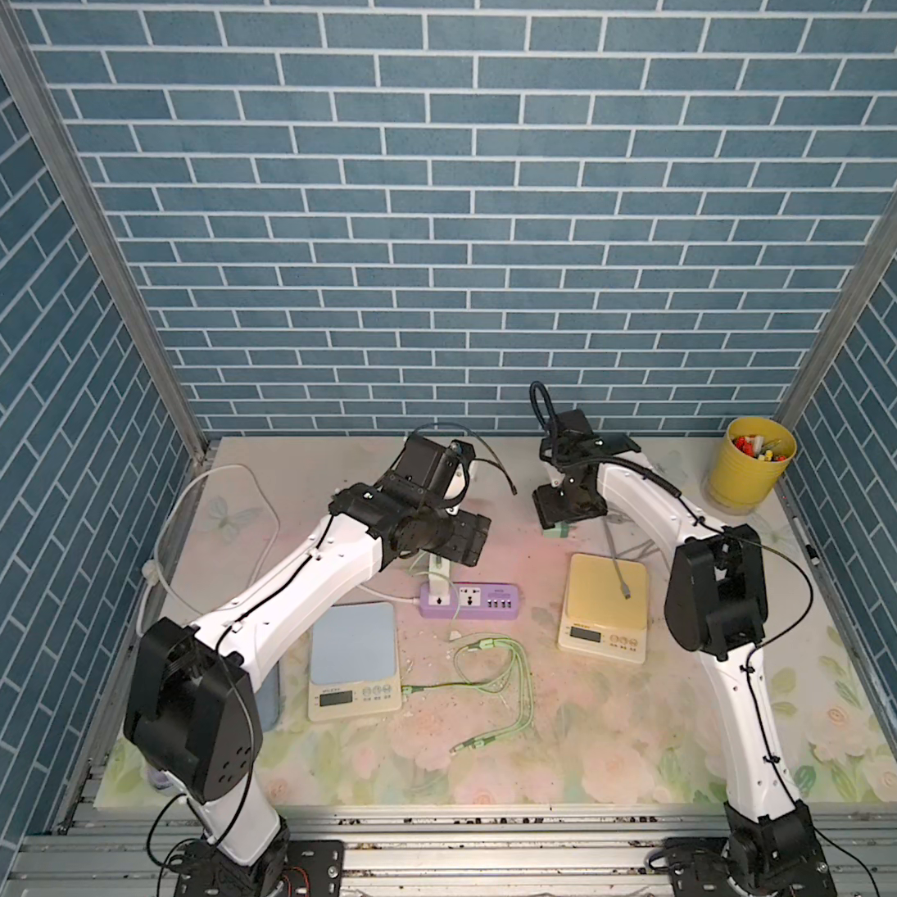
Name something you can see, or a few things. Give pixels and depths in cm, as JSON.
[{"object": "blue electronic scale", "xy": [351, 675], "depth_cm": 89.5}, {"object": "purple power strip", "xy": [468, 600], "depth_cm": 97.3}, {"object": "green charging cable", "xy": [515, 654], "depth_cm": 93.2}, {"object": "aluminium rail frame", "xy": [428, 893], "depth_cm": 74.3}, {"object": "white power strip cable", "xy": [149, 565], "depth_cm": 105.9}, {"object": "yellow electronic scale", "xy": [600, 622], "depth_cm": 96.2}]
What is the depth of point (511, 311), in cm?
103.8
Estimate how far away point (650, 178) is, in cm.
86.4
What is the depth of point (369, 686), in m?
0.890
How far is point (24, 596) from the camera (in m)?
0.774
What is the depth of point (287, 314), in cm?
104.6
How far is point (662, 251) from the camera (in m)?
0.955
